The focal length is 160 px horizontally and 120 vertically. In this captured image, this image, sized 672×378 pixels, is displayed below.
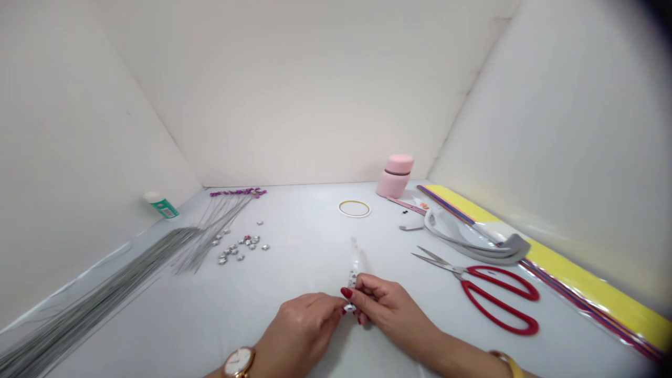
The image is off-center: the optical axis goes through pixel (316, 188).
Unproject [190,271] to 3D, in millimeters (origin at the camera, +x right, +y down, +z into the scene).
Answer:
(-223, 195, 290)

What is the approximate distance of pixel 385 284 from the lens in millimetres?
206

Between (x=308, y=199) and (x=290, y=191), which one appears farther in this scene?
(x=290, y=191)

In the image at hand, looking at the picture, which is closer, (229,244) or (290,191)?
(229,244)

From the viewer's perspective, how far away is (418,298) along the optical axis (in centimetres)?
25.5

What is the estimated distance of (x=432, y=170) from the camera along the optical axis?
0.609 m

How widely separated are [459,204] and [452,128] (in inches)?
26.76

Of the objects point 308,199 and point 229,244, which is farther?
point 308,199

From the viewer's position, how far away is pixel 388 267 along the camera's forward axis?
299 millimetres

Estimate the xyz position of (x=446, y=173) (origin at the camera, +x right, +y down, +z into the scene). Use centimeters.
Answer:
(43.7, -6.8, 54.7)

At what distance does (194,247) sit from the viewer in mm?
332

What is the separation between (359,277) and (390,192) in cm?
34.6

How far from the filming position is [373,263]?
1.005ft

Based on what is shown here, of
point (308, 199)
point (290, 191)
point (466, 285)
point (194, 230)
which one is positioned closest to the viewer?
point (466, 285)

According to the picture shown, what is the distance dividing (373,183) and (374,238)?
0.979 ft

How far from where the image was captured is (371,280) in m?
0.213

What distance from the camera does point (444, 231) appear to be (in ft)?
1.222

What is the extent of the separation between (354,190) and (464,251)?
1.049 feet

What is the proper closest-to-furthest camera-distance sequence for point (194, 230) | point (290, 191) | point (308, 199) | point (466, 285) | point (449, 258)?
point (466, 285)
point (449, 258)
point (194, 230)
point (308, 199)
point (290, 191)

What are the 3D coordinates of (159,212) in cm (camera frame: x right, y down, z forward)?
(-36.2, 7.1, 37.7)

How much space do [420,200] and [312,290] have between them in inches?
16.77

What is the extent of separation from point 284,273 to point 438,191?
1105 millimetres

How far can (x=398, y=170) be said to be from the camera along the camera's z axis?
441mm
